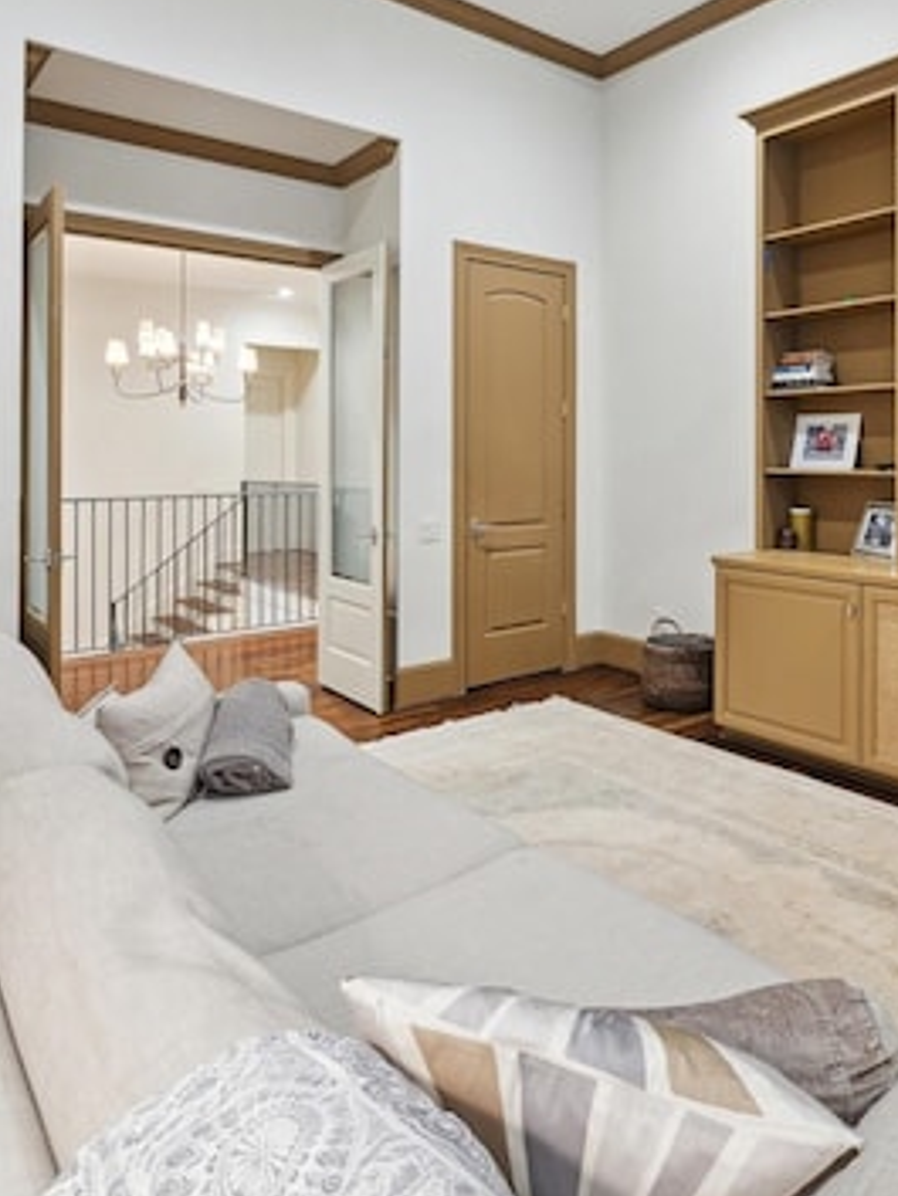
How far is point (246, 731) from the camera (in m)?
2.315
